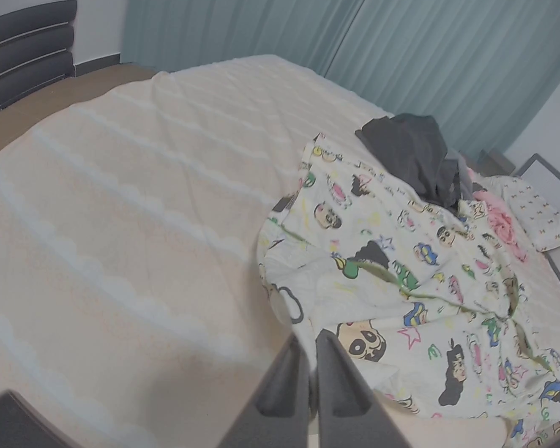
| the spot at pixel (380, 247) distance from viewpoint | 23.3 centimetres |
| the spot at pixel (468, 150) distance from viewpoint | 139.6 centimetres |
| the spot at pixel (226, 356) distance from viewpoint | 13.2 centimetres |
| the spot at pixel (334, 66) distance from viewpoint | 122.9 centimetres |
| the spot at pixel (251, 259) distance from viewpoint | 19.0 centimetres |
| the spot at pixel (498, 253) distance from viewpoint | 33.7 centimetres |
